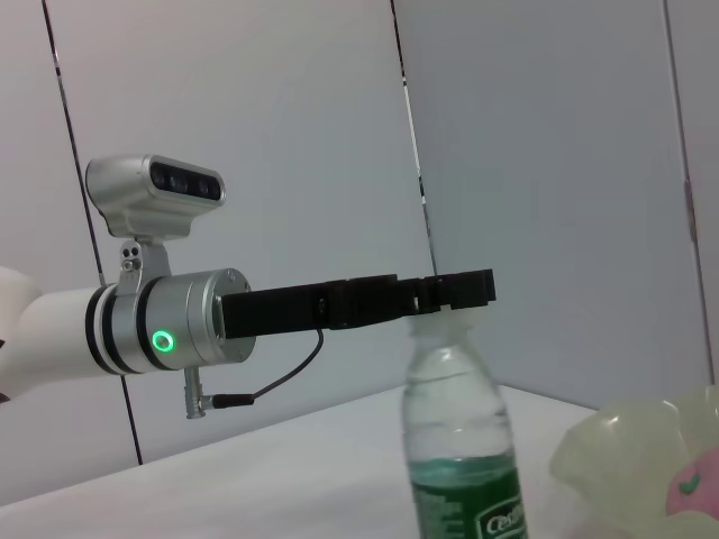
Which is nearer to the camera, would you say: the green label at column 458, row 508 or pixel column 526, row 478? green label at column 458, row 508
Pixel column 110, row 140 or pixel column 619, row 131, which one's closer? pixel column 619, row 131
I'd like the distance from the camera to pixel column 372, row 128. I need it in centimeters. Digits only. 86.3
From where this photo was taken, how far away is pixel column 267, row 44? I need it in centimeters. Digits only. 80.5
What's the depth to pixel column 408, row 82? I need it in centimeters. Digits only. 86.5
